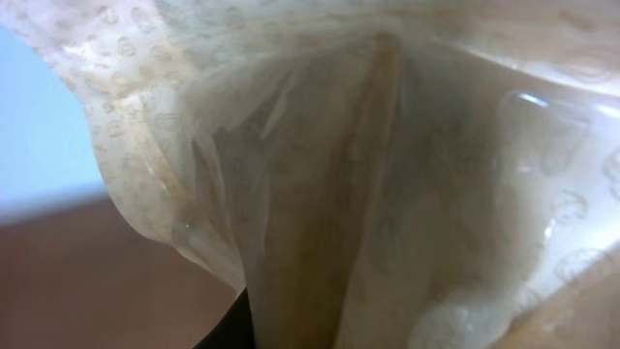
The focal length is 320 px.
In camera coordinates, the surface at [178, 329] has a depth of 19 inches.
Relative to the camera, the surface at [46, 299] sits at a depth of 21 inches.
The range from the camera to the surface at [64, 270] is 22 inches.
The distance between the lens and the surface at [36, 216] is 25 inches.
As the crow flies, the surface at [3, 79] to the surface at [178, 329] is 18 inches.
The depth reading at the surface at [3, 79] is 18 inches.
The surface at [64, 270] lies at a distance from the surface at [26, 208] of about 7 inches.
